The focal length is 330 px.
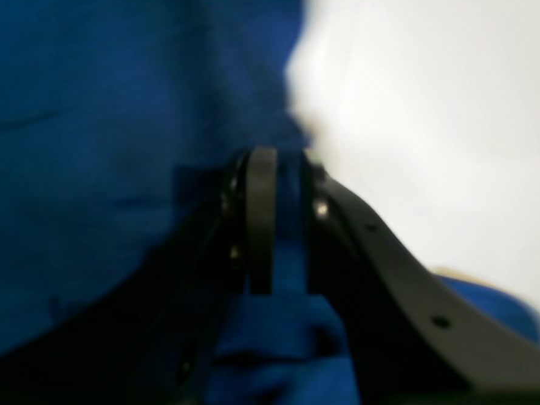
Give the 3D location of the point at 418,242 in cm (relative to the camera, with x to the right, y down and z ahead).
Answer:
(7.9, 2.1, 17.5)

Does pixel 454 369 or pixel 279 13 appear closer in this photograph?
pixel 454 369

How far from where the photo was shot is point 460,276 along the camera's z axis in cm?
18.1

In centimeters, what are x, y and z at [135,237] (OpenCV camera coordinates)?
(-5.7, 1.5, 14.3)

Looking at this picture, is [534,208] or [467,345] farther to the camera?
[534,208]

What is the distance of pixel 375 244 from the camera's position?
0.074 meters

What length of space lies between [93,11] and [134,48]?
2.6 cm

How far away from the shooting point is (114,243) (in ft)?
0.469

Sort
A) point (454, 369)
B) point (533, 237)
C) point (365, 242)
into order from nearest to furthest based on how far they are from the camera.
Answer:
point (454, 369) → point (365, 242) → point (533, 237)

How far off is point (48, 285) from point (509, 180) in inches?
9.02

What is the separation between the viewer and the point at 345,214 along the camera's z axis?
0.085m

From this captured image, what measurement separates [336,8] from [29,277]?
6.94 inches

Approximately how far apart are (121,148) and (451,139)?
0.505 ft

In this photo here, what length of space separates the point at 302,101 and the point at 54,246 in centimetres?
12.3

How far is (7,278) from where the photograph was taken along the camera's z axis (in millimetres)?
150

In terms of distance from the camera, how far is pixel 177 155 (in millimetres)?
139

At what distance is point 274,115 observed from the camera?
14.4 cm

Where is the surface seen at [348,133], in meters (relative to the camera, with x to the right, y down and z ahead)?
(0.038, -0.033, 0.158)

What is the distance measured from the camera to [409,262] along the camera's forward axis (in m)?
0.069

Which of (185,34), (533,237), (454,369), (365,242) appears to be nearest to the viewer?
(454,369)

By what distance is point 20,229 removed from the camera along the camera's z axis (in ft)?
0.457

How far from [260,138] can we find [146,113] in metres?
0.047

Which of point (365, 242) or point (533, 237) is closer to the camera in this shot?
point (365, 242)
